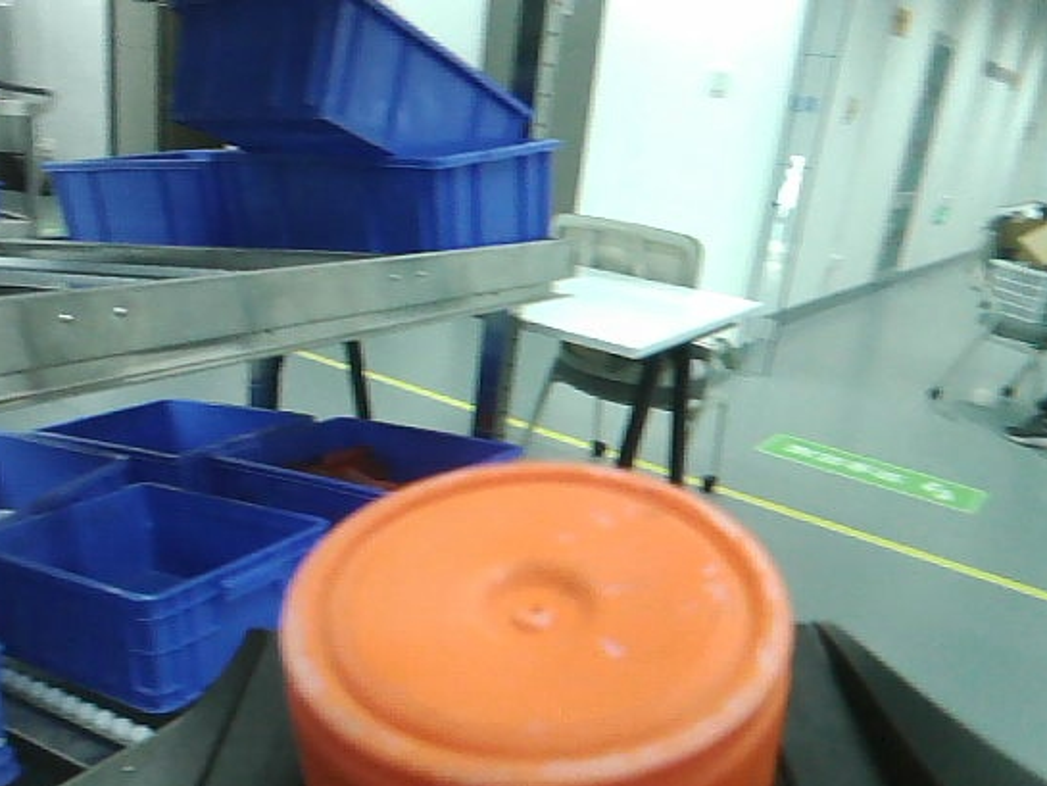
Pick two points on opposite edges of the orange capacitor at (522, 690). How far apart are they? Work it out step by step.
Real span ≈ 4.2 cm
Edges: (287, 690), (788, 690)
Span in pixels = 788 - 287 = 501 px
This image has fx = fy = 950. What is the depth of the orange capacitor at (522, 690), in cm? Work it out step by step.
Distance = focal length × real span / span in pixels = 950 × 4.2 / 501 = 8.0 cm
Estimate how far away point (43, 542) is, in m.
1.358
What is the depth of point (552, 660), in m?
0.078
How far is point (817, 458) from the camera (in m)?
5.163
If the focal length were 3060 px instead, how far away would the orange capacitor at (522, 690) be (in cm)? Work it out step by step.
Distance = focal length × real span / span in pixels = 3060 × 4.2 / 501 = 25.7 cm
